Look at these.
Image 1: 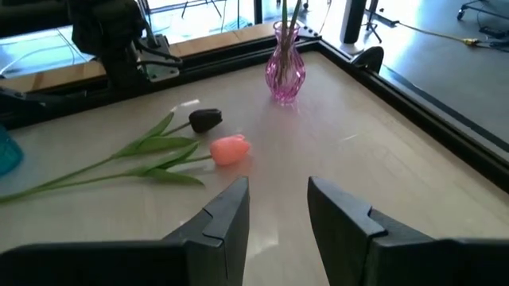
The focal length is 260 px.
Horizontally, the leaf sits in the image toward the left.
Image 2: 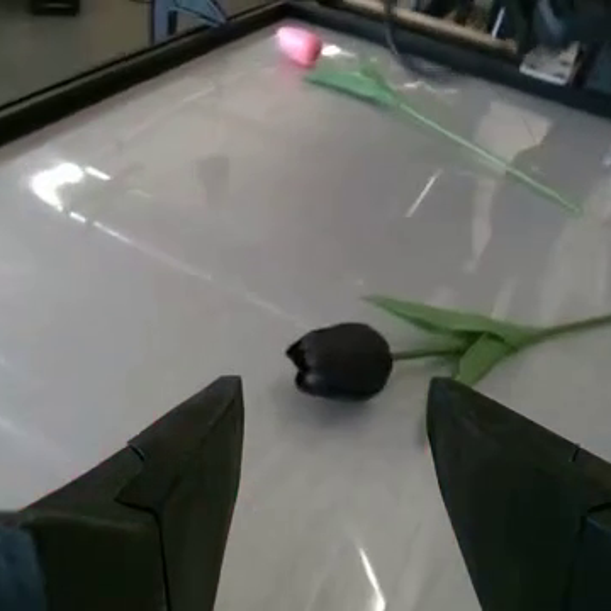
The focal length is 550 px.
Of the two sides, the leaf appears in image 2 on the right.
